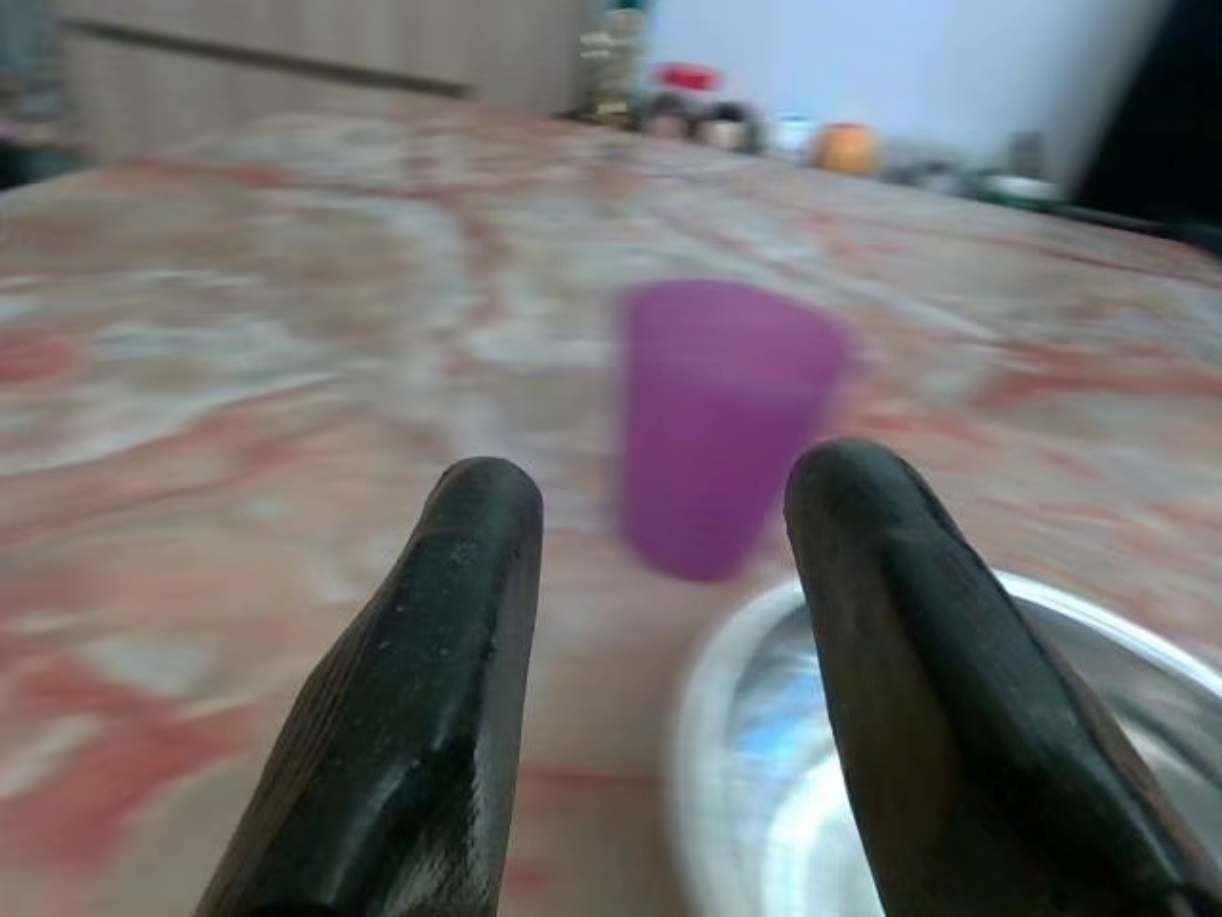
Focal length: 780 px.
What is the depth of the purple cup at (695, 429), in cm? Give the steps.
Physical size ≈ 5.6 cm
Endpoints: (627, 428), (820, 433)
Size in pixels = sqrt((820 - 627)^2 + (433 - 428)^2) = 193 px
Depth = focal length * physical size / size in pixels = 780 * 5.6 / 193 = 22.6 cm
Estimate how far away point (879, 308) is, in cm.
48.8
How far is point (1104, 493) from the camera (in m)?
0.343
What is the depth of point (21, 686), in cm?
19.7
